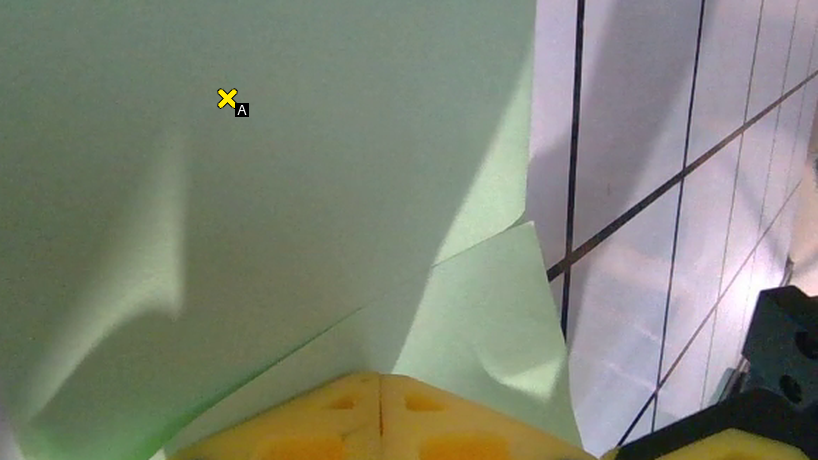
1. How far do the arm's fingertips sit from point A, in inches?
2.2 inches.
